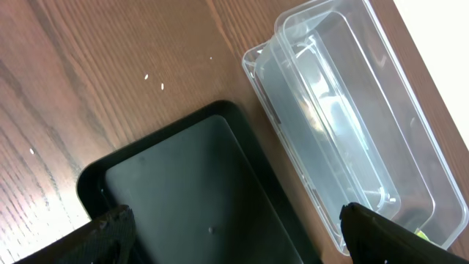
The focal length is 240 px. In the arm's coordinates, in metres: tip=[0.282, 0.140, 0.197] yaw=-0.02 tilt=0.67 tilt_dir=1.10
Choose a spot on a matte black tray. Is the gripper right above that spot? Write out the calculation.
Matte black tray: pixel (191, 176)
Spot straight below the gripper: (179, 181)
Offset right in the image: about 0.014 m
Offset up in the image: about 0.006 m
Image right, in the arm's axes = (cos(yaw), sin(yaw)) = (cos(-0.02), sin(-0.02)) = (1.000, -0.020)
Image up, in the arm's axes = (-sin(yaw), cos(yaw)) = (0.020, 1.000)
Move = offset right * image right + offset up * image up = 0.014 * (1.000, -0.020) + 0.006 * (0.020, 1.000) = (0.014, 0.006) m
Target = tip + move = (0.282, 0.140) + (0.014, 0.006) = (0.296, 0.146) m
Distance to move = sqrt(0.014^2 + 0.006^2) = 0.015 m
Lined up (within 0.02 m)? 0.015 < 0.02, so yes
